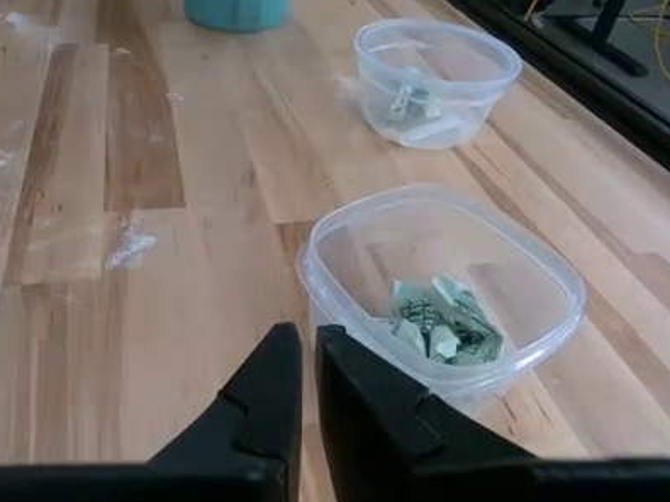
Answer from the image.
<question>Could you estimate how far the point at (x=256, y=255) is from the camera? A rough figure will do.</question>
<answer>27 centimeters</answer>
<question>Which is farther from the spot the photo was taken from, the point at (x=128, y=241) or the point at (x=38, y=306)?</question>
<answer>the point at (x=128, y=241)</answer>
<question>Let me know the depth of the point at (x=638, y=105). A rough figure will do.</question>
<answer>43 centimeters</answer>
